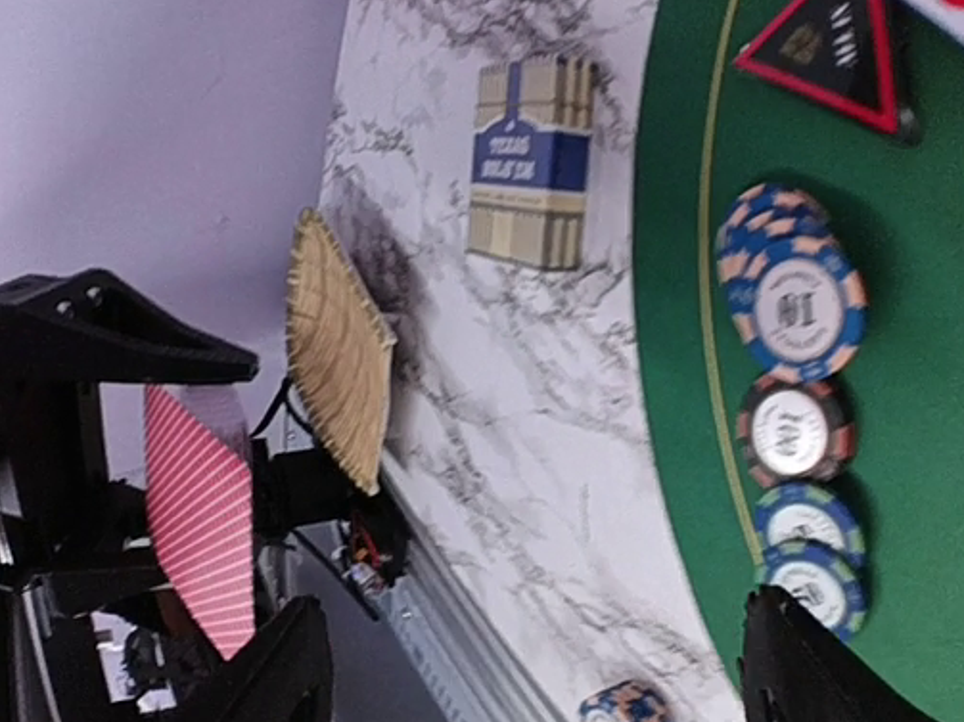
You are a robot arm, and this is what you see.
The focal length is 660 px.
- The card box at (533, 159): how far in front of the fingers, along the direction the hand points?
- 8.2 inches
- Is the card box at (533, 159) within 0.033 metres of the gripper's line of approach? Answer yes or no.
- yes
